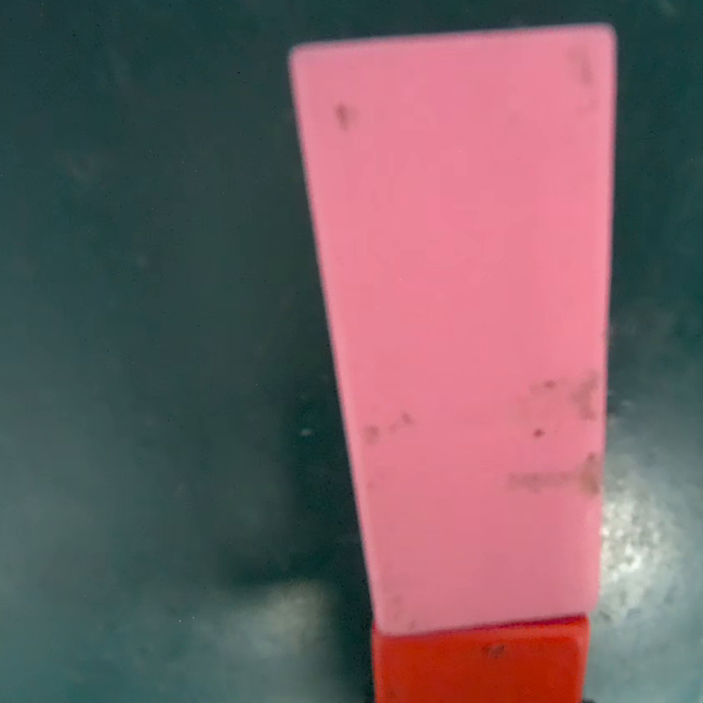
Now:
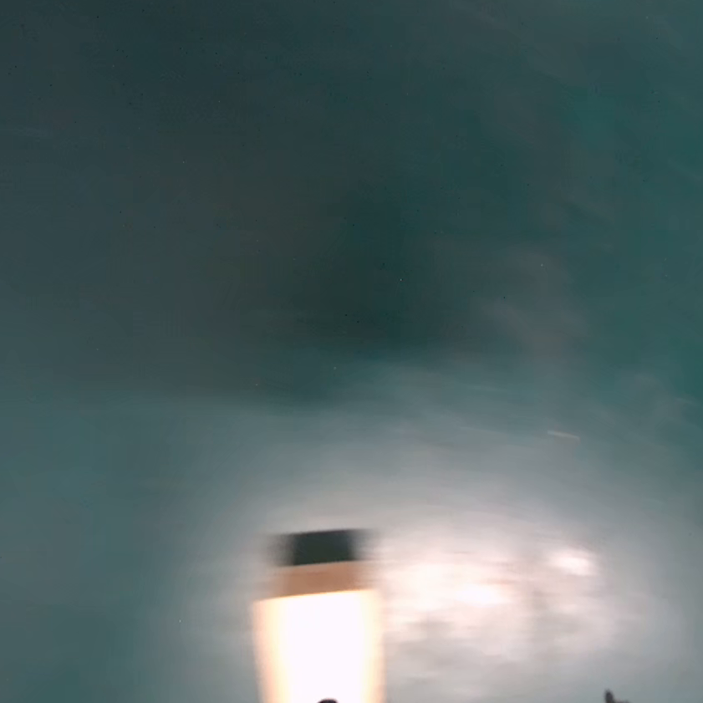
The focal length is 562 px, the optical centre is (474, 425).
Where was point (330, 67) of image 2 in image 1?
out of view
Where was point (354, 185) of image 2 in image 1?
out of view
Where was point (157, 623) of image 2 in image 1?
out of view
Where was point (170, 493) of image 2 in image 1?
out of view
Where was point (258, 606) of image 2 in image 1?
out of view
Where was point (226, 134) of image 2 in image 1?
out of view
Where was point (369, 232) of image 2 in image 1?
out of view
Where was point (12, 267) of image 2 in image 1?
out of view
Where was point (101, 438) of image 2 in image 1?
out of view
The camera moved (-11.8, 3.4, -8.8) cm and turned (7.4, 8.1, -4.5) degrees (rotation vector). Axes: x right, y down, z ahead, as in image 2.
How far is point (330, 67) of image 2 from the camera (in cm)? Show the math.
In image 1: out of view, so can't triangulate
Depth ≈ 12.2 cm
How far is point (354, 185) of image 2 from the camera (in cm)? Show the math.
In image 1: out of view, so can't triangulate
Depth ≈ 12.8 cm
